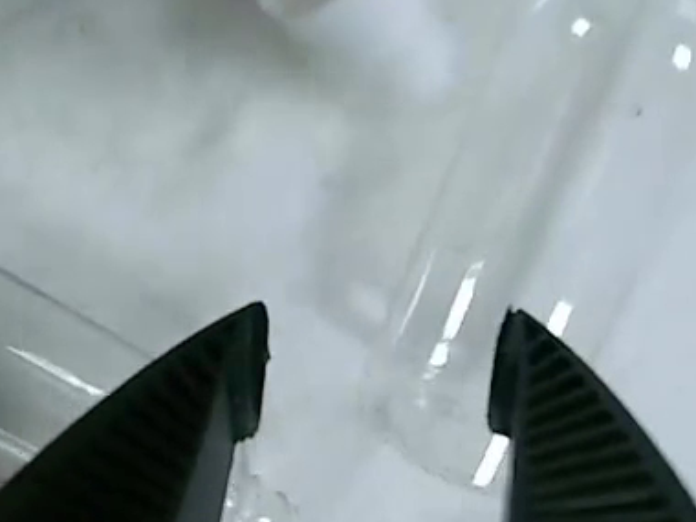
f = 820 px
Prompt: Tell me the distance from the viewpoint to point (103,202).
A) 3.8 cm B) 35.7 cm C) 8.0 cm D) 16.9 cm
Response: D)

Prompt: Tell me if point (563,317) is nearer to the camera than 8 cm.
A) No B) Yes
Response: A)

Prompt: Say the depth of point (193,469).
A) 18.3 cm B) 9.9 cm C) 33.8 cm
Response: B)

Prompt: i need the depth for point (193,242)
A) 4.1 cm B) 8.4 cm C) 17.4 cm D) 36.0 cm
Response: C)

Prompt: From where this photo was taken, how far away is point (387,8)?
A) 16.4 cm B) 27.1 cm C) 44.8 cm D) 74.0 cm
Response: A)

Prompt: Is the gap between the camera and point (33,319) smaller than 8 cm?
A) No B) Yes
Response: A)

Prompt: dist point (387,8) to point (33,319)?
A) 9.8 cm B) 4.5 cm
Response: A)

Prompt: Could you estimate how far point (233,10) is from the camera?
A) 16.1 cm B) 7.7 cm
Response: A)

